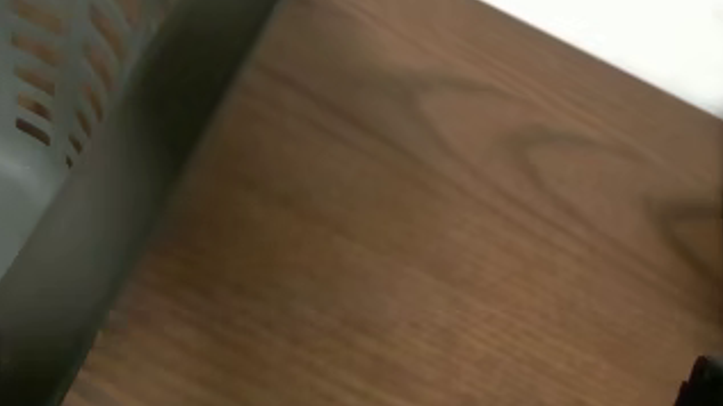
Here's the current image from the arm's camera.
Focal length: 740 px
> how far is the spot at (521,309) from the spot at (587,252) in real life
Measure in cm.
6.5
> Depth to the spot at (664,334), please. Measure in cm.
48.3
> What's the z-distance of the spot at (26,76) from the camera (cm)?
31.0
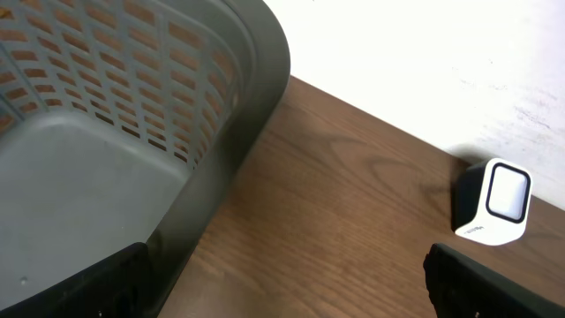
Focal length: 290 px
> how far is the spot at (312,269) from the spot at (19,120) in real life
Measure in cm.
41.6
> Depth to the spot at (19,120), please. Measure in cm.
34.7
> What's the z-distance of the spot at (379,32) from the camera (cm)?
40.1
